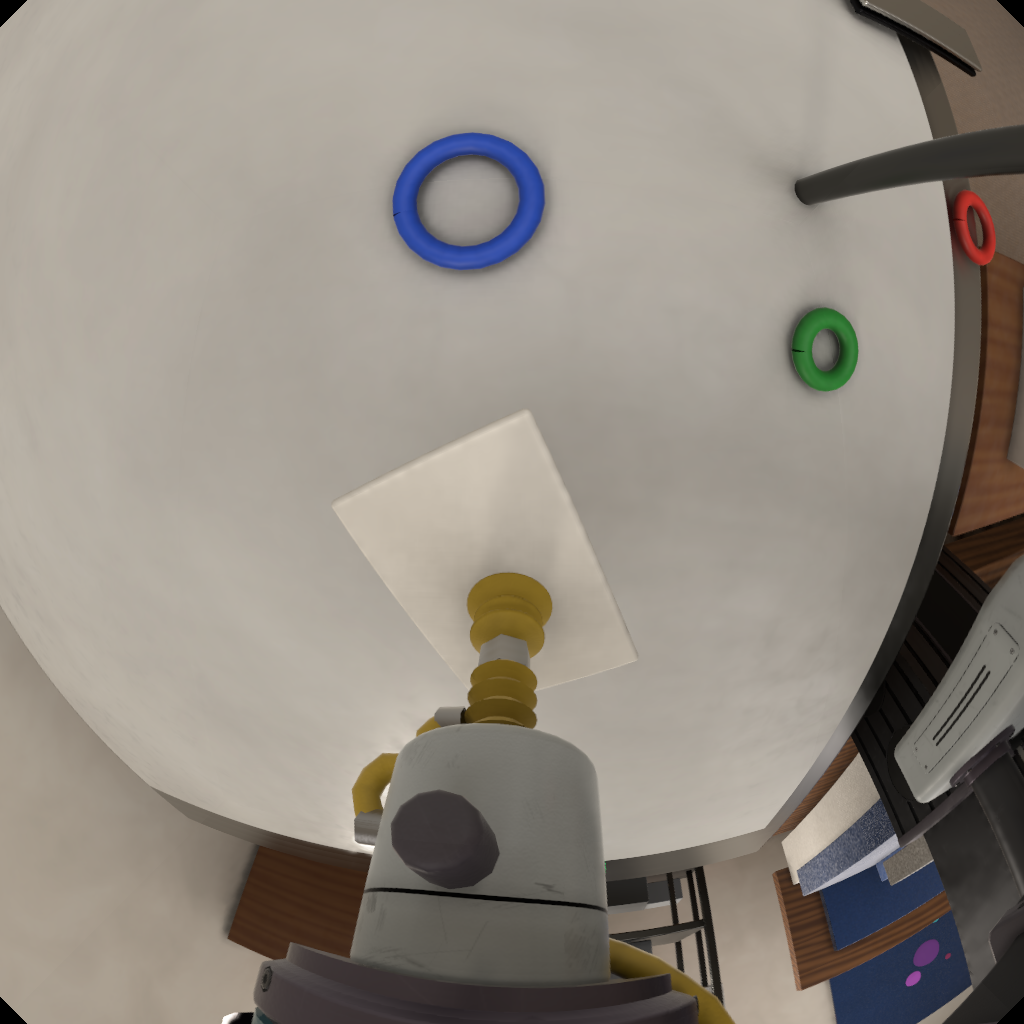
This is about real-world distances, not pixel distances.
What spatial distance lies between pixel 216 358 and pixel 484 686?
24.2cm

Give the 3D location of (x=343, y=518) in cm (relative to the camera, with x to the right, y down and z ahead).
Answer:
(-4.6, 0.2, 11.1)

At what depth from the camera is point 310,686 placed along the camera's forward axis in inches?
12.91

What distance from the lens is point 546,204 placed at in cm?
16.3

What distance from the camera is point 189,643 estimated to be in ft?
1.057

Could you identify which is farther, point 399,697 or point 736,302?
point 399,697

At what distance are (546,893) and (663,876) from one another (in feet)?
8.338

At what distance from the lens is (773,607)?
0.264 metres

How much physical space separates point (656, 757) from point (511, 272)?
0.423 m

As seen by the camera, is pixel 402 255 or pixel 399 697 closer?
pixel 402 255

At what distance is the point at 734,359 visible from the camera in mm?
191

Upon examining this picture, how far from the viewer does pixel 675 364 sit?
0.640 feet

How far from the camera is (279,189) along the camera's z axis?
156 mm

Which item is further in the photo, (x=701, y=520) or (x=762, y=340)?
(x=701, y=520)

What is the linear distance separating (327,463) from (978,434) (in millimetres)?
1046

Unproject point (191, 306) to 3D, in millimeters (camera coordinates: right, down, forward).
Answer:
(-194, -124, 184)

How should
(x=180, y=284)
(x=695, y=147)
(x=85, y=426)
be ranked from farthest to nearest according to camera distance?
(x=85, y=426) > (x=180, y=284) > (x=695, y=147)

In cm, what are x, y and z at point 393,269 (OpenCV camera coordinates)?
(-5.8, -11.9, 18.0)

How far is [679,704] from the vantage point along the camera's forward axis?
1.032 feet

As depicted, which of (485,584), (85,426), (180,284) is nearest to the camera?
(485,584)

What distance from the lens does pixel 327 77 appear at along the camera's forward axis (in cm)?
12.4

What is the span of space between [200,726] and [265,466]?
445 millimetres

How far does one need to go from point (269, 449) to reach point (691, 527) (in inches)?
10.14
